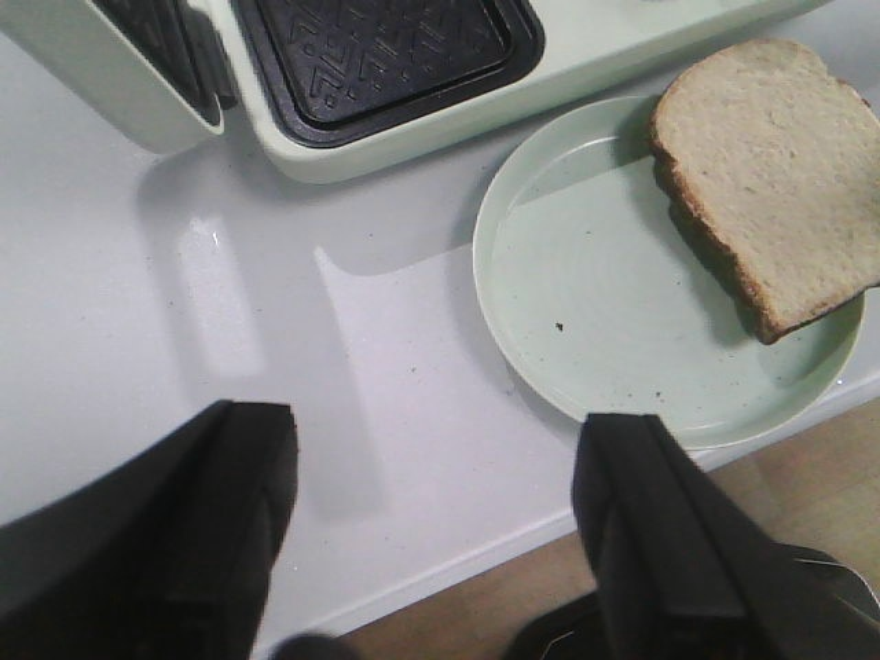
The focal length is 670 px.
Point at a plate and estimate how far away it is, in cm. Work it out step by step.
Position in the image: (607, 312)
Opposite edges: (508, 160), (780, 423)
Span in pixels = sqrt((780 - 508)**2 + (423 - 160)**2) = 378 px
Physical span ~ 17.9 cm
Distance = focal length * physical span / span in pixels = 670 * 17.9 / 378 = 31.7 cm
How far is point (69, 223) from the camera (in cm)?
37.2
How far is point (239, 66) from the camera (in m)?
0.329
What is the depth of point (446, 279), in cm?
35.1
